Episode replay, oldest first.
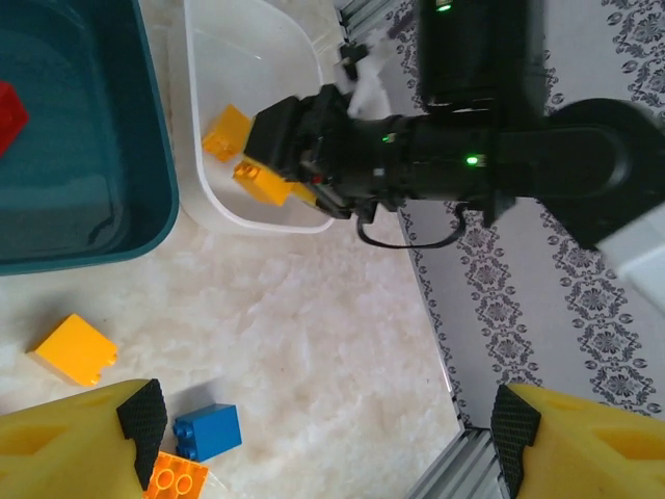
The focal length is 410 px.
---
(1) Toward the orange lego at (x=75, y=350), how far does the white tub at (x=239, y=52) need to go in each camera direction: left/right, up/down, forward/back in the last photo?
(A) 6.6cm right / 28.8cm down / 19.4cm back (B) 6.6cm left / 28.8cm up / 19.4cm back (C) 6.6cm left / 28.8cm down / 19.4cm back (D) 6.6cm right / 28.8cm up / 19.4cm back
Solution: (C)
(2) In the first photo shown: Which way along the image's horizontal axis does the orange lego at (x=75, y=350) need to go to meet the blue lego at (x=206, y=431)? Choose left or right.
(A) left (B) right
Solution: (B)
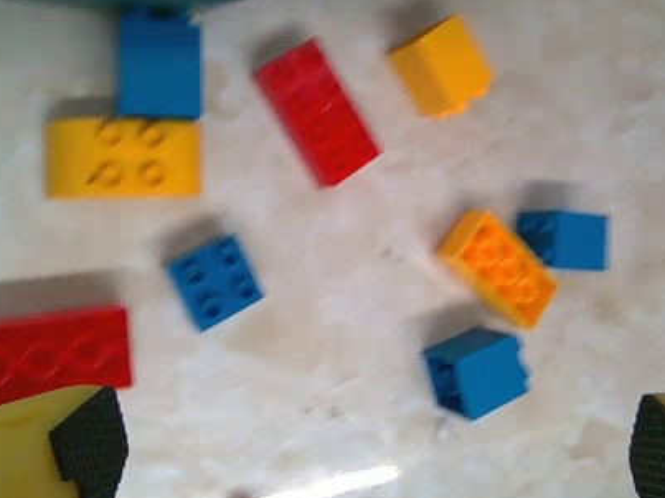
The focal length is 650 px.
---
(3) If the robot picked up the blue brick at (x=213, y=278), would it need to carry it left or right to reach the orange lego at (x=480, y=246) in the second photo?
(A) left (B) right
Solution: (B)
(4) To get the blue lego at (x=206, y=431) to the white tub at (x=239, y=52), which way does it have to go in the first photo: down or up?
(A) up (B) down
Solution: (A)
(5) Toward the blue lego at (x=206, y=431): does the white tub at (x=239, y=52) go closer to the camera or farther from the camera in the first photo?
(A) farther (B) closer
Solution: (B)
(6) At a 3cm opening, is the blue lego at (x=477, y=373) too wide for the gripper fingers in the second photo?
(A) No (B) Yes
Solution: (B)
